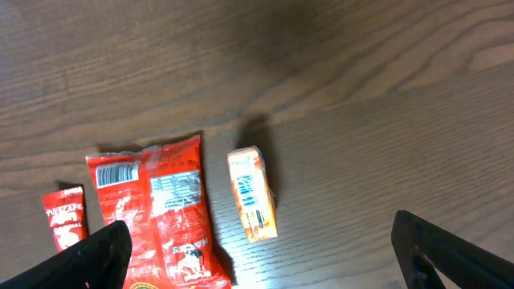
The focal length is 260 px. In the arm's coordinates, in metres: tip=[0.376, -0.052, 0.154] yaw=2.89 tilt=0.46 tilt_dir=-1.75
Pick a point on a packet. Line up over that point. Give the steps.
Packet: at (250, 188)
Spot straight below the gripper: (260, 191)
Gap right in the picture ≈ -0.007 m
Gap up in the picture ≈ 0.003 m
Picture right, in the arm's axes = (cos(yaw), sin(yaw)) = (cos(2.89), sin(2.89)) = (-0.969, 0.249)
Picture up, in the arm's axes = (-sin(yaw), cos(yaw)) = (-0.249, -0.969)
Move = gap right × picture right + gap up × picture up = -0.007 × (-0.969, 0.249) + 0.003 × (-0.249, -0.969) = (0.006, -0.005) m
New position = tip + move = (0.376, -0.052) + (0.006, -0.005) = (0.382, -0.057) m
Length of the move = √(0.006² + (-0.005)²) = 0.008 m
Lined up already (within 0.02 m)? 0.008 < 0.02, so yes
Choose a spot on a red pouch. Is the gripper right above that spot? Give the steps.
Red pouch: at (63, 201)
Spot straight below the gripper: (260, 191)
Gap right in the picture ≈ -0.199 m
Gap up in the picture ≈ -0.019 m
Picture right, in the arm's axes = (cos(yaw), sin(yaw)) = (cos(2.89), sin(2.89)) = (-0.969, 0.249)
Picture up, in the arm's axes = (-sin(yaw), cos(yaw)) = (-0.249, -0.969)
Move = gap right × picture right + gap up × picture up = -0.199 × (-0.969, 0.249) + (-0.019) × (-0.249, -0.969) = (0.198, -0.031) m
New position = tip + move = (0.376, -0.052) + (0.198, -0.031) = (0.574, -0.083) m
Length of the move = √(0.198² + (-0.031)²) = 0.200 m
Lined up (within 0.02 m)? 0.200 ≥ 0.02, so no
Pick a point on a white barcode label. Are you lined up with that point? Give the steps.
White barcode label: at (115, 173)
Spot straight below the gripper: (260, 191)
Gap right in the picture ≈ -0.132 m
Gap up in the picture ≈ 0.011 m
Picture right, in the arm's axes = (cos(yaw), sin(yaw)) = (cos(2.89), sin(2.89)) = (-0.969, 0.249)
Picture up, in the arm's axes = (-sin(yaw), cos(yaw)) = (-0.249, -0.969)
Move = gap right × picture right + gap up × picture up = -0.132 × (-0.969, 0.249) + 0.011 × (-0.249, -0.969) = (0.125, -0.044) m
New position = tip + move = (0.376, -0.052) + (0.125, -0.044) = (0.501, -0.096) m
Length of the move = √(0.125² + (-0.044)²) = 0.133 m
Lined up (within 0.02 m)? 0.133 ≥ 0.02, so no
